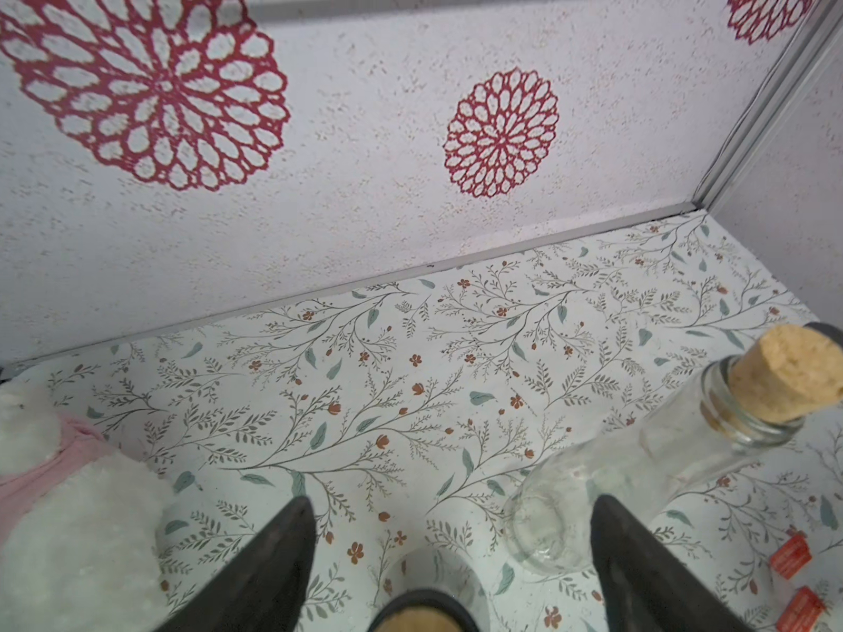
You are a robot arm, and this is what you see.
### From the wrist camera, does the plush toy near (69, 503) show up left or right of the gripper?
Left

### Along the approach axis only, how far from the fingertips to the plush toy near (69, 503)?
Approx. 4.8 in

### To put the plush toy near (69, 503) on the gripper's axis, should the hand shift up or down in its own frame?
Down

